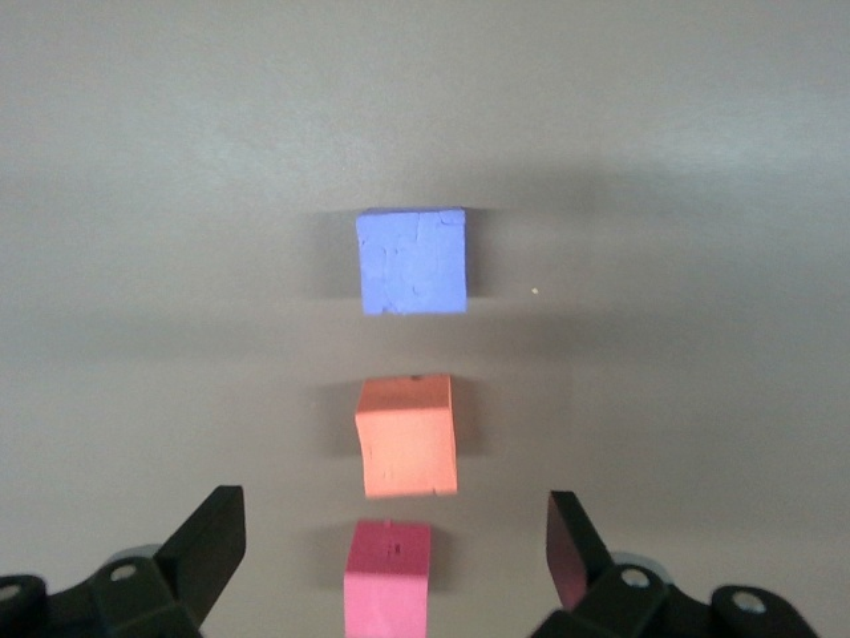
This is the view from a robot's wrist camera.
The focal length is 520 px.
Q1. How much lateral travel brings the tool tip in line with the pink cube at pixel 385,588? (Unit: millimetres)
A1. left: 21mm

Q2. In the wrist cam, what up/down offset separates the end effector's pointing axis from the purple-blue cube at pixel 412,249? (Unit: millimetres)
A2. up: 93mm

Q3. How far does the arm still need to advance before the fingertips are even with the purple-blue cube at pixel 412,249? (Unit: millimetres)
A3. 138mm

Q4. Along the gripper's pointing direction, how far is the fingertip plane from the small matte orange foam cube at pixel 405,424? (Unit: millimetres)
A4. 155mm

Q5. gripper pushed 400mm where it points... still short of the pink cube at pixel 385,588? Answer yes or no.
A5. no

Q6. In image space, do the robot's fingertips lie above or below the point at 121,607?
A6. above

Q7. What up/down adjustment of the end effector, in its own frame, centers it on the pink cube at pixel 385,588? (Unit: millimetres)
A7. down: 140mm

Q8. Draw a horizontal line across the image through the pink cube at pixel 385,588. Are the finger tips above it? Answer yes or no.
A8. yes

